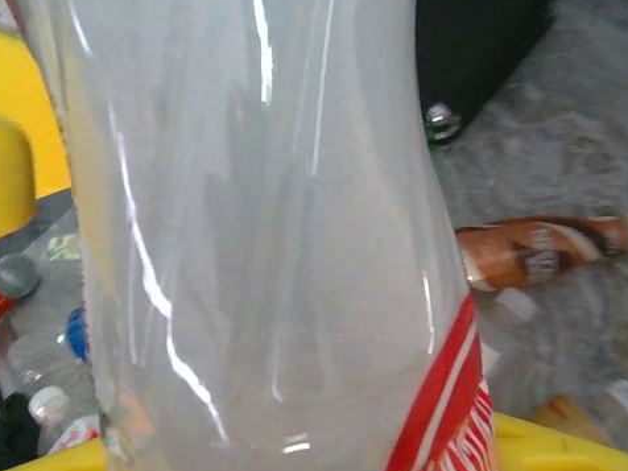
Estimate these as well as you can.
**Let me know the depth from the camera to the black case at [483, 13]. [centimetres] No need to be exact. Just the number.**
51

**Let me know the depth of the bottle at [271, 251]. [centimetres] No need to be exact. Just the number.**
6

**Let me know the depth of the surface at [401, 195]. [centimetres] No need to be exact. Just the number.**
6

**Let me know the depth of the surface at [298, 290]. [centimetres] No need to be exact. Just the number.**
6

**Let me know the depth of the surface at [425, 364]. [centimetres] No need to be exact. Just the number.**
6

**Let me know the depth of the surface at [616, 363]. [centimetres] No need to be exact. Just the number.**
41

